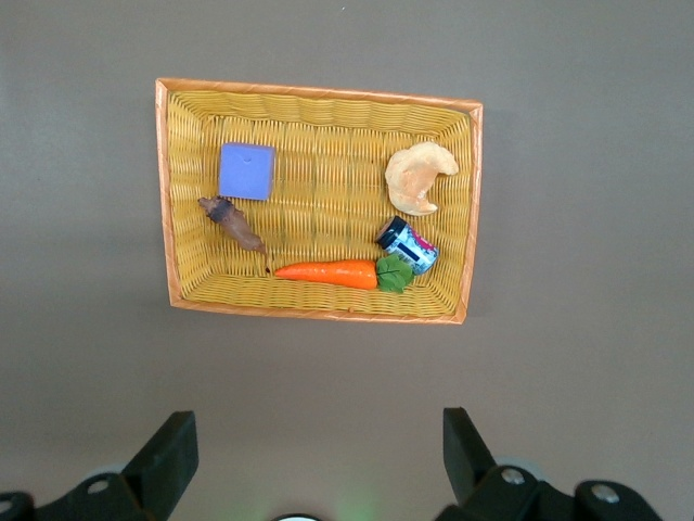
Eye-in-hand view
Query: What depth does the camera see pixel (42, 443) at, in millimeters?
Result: 647 millimeters.
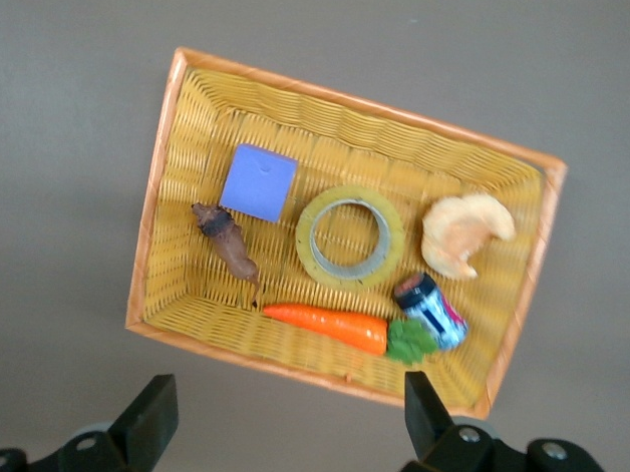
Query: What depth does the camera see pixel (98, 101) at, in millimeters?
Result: 428 millimeters.
